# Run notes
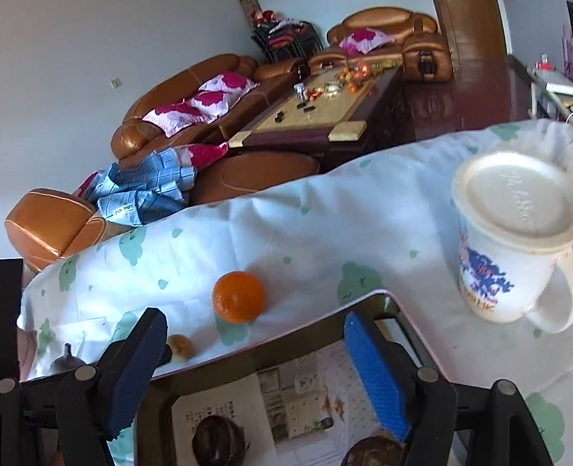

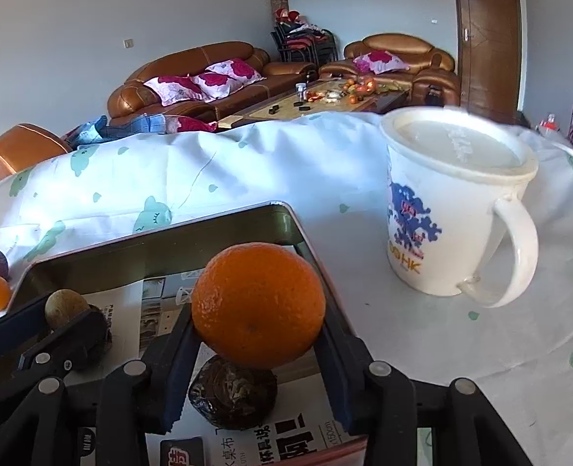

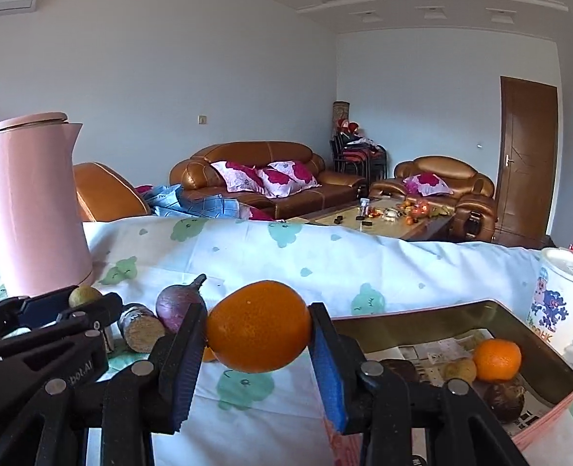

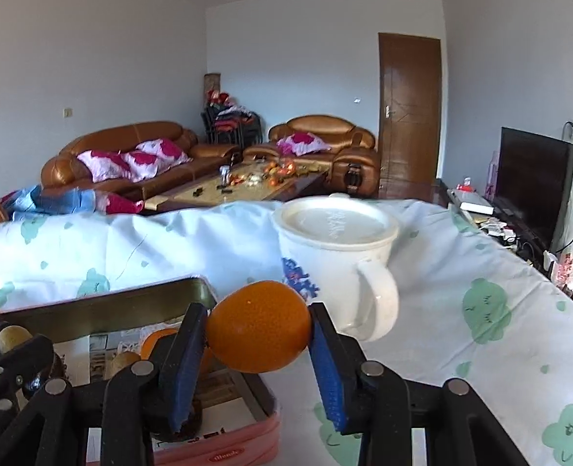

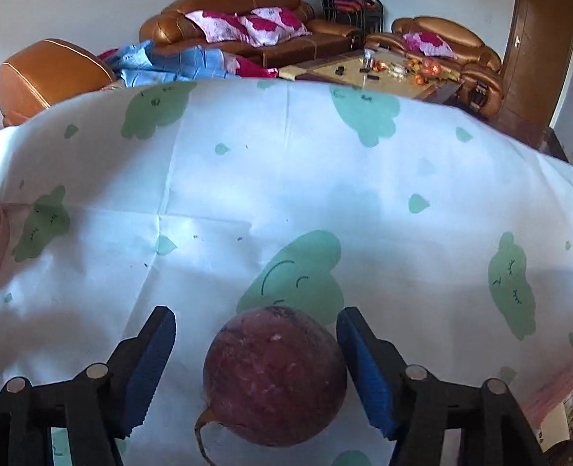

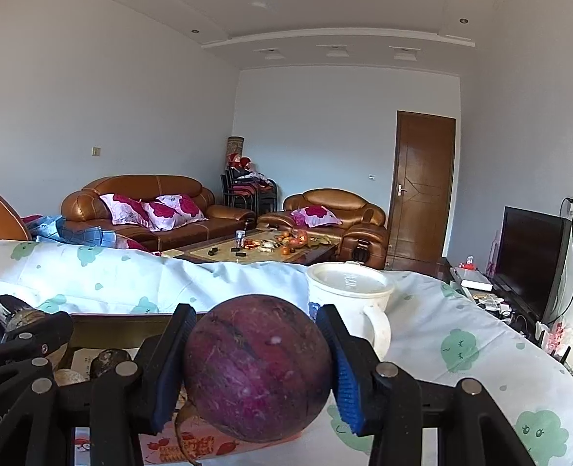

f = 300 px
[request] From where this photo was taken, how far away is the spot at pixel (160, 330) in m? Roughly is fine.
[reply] 0.3 m.
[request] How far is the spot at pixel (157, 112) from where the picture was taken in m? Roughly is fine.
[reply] Around 3.2 m.
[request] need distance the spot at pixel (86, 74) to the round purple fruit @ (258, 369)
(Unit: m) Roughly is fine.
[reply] Straight line: 3.3 m.
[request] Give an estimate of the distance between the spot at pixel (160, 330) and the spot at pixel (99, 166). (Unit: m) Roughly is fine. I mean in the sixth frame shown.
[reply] Around 3.0 m, point to point.
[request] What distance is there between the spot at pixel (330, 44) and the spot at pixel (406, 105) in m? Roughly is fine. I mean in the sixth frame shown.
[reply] About 1.4 m apart.
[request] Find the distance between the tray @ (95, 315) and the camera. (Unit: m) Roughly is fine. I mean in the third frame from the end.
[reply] 0.2 m.
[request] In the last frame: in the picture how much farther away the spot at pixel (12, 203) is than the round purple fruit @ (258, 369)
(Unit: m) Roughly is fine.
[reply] Roughly 1.6 m.
